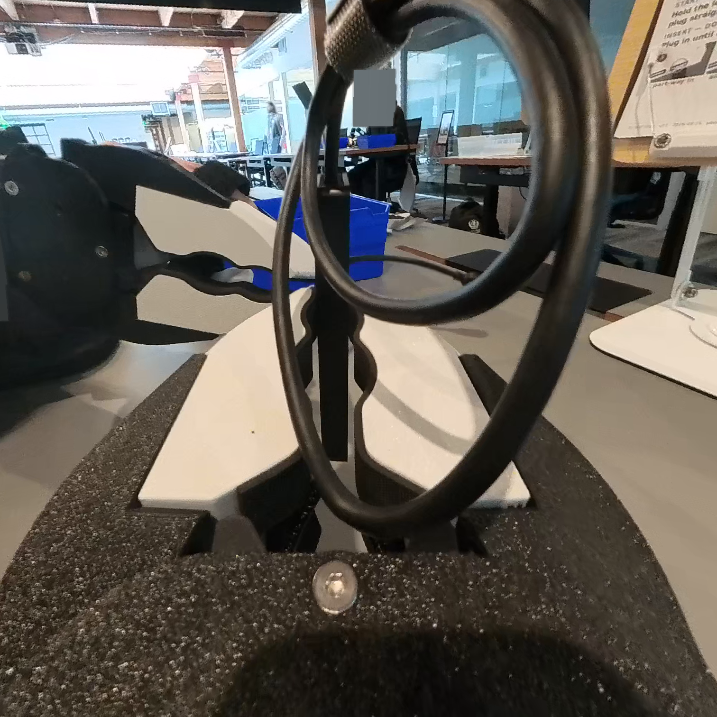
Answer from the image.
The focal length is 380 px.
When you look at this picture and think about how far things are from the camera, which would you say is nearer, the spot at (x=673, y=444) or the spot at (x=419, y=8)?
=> spot at (x=419, y=8)
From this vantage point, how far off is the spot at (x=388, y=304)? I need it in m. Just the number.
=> 0.067
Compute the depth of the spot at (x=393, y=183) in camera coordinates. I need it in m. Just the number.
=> 3.546
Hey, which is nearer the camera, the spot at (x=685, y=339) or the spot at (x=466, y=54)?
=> spot at (x=685, y=339)
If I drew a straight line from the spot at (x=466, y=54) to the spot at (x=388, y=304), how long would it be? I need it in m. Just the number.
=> 5.813
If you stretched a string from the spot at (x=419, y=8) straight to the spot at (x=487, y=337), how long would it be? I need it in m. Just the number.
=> 0.350
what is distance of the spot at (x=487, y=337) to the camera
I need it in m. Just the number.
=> 0.386
